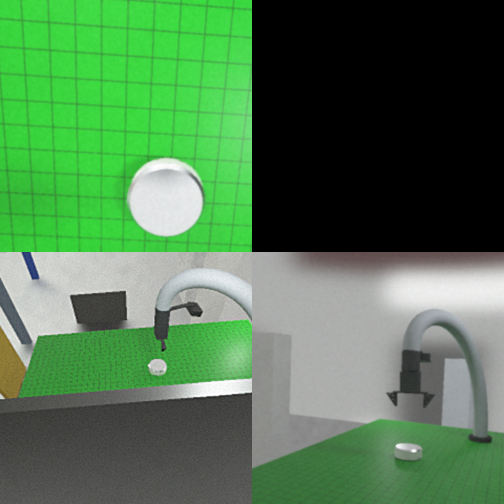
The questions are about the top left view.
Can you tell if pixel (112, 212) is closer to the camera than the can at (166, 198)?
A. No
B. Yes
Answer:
A.
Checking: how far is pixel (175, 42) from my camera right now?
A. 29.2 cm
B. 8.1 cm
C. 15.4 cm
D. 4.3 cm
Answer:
A.
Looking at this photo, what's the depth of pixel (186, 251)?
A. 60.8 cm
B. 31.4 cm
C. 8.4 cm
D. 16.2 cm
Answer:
B.
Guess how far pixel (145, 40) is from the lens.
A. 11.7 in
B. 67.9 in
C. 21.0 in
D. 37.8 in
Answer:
A.
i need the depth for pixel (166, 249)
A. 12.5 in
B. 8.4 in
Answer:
A.
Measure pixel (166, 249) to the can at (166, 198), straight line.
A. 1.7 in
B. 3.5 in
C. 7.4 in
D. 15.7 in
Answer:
B.
